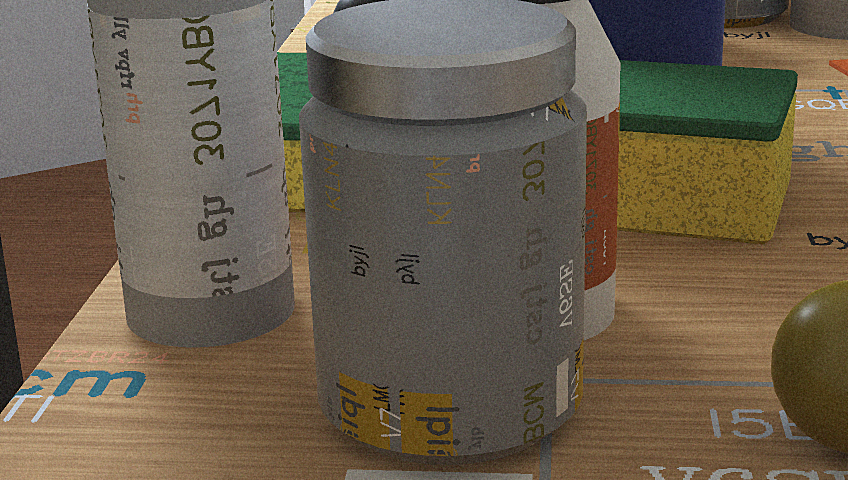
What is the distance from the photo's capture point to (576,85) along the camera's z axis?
352mm

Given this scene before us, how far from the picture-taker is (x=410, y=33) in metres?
0.303

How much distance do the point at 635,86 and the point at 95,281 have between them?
94.08 inches

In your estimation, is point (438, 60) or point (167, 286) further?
point (167, 286)

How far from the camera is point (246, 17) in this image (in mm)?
358

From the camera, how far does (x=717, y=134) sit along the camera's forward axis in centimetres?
42.9

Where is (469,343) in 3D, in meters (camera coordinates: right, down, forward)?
(0.010, 0.023, 0.305)

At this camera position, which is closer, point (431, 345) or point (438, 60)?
point (438, 60)

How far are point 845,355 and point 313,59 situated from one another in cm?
13.2

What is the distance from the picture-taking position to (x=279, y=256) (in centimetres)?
38.9

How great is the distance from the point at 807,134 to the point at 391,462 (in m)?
0.281

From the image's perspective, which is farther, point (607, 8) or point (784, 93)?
point (607, 8)

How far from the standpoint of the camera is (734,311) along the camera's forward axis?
0.395 metres

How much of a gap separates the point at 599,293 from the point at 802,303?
0.239 feet

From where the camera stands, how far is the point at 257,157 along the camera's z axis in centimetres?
37.3

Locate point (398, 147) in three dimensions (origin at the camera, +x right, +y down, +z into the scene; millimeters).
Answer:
(-5, -19, 290)

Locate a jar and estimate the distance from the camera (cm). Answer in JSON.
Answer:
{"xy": [445, 225], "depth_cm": 29.4}

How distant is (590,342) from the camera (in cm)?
37.9
